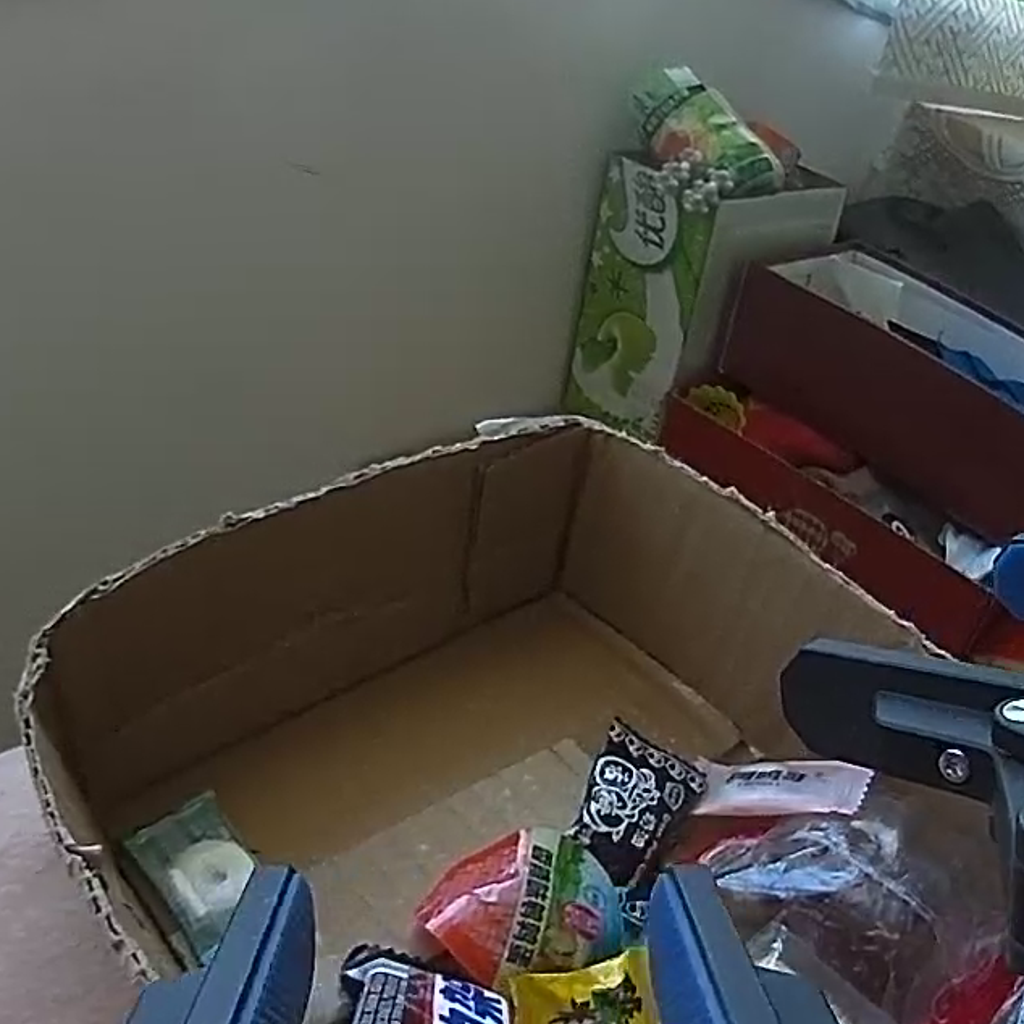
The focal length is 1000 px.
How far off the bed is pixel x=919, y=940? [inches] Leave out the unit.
1.4

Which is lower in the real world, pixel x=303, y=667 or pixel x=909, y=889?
pixel x=303, y=667

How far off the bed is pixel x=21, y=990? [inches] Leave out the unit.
0.0

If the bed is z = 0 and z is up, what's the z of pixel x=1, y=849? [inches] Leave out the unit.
0.0

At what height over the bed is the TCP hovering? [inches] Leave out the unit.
3.4

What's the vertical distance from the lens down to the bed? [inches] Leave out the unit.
7.9

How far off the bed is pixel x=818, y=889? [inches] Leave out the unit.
1.3

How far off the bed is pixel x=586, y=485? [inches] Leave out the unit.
1.8

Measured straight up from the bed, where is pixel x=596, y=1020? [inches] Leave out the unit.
1.0

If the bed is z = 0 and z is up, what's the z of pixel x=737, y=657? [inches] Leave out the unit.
1.1

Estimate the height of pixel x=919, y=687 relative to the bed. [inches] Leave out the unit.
4.3

